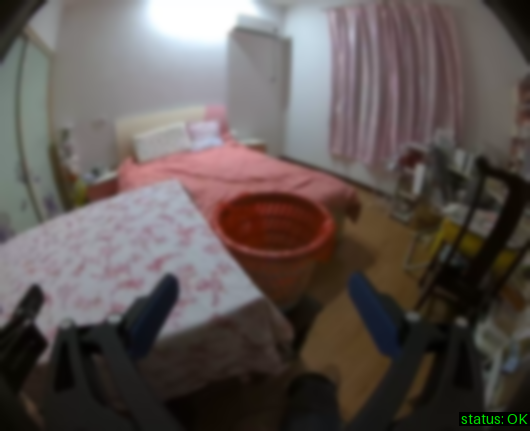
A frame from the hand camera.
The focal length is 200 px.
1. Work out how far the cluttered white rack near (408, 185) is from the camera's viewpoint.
It's 170 cm away.
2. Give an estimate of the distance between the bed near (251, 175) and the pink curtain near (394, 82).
Close to 193 cm.
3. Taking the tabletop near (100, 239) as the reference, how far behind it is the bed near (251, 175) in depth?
Around 111 cm, I think.
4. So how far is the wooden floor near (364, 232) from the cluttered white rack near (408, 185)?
roughly 75 cm
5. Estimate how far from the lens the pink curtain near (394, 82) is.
Close to 155 cm.
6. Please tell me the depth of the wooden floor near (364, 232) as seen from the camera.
Estimated at 164 cm.
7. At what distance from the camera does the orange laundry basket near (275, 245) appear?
I'd say 65 cm.
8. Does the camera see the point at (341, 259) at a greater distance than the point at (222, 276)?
Yes.
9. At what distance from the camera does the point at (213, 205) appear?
Somewhere near 106 cm.
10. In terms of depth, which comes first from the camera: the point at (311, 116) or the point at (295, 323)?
The closer one is the point at (295, 323).
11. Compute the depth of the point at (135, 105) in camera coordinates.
It's 182 cm away.
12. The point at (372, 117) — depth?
Approximately 198 cm.
